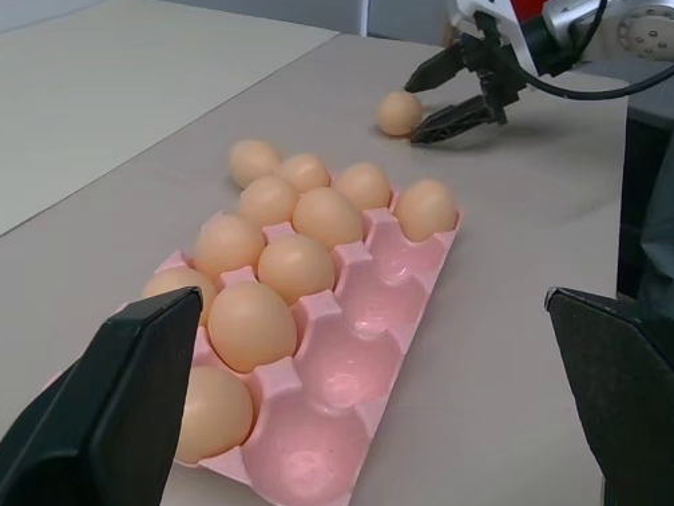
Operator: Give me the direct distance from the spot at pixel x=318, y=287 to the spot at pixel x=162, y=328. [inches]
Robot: 6.9 in
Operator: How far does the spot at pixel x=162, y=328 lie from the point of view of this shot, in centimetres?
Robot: 8.1 cm
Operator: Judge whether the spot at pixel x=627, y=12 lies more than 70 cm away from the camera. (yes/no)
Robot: no
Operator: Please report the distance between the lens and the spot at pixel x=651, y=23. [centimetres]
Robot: 38.4 cm
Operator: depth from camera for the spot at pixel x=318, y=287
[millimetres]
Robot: 255 mm
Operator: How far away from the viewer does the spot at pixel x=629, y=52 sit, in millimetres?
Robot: 412 mm
